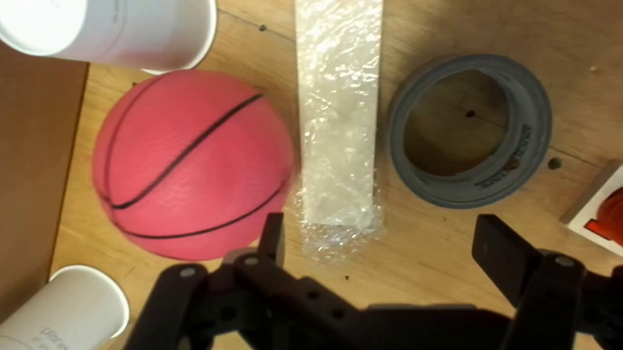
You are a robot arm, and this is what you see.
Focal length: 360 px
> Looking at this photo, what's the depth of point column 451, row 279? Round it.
Around 12 inches
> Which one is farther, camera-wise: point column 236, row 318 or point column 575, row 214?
Point column 575, row 214
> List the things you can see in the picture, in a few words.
Small basketball, roll of tape, two white cups, plastic-wrapped strip, red and white item, black gripper, wooden surface
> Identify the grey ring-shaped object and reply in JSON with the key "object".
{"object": "roll of tape"}
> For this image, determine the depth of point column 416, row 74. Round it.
Around 9 inches
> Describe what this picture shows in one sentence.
A black gripper hovers over a wooden surface holding a small pinkish-red basketball, a grey roll of tape, two white cups, a pale strip in clear plastic and a partly visible red and white item.
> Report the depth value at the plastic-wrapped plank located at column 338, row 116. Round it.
Around 10 inches
